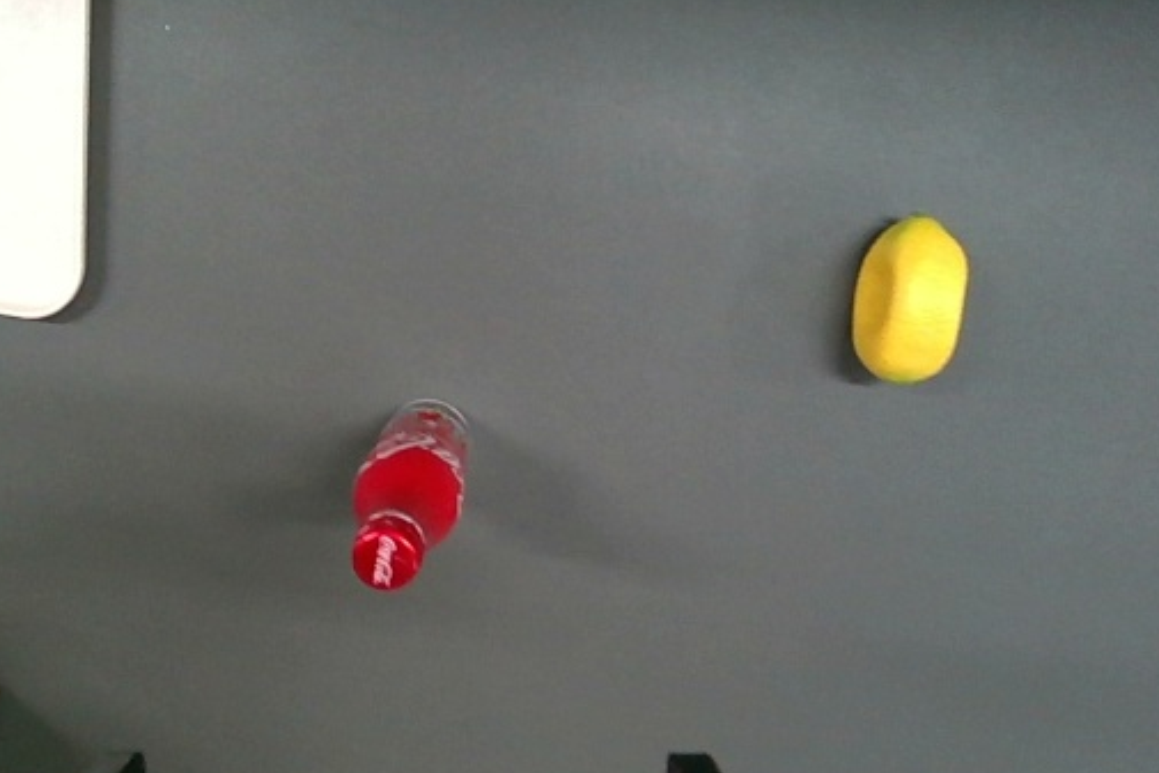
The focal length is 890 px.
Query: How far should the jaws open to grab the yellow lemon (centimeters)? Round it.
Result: 5 cm
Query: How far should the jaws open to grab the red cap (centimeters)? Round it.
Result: 3 cm
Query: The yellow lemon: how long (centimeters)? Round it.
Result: 9 cm
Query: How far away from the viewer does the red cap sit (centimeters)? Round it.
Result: 35 cm
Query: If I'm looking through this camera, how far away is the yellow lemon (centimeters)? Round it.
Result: 45 cm
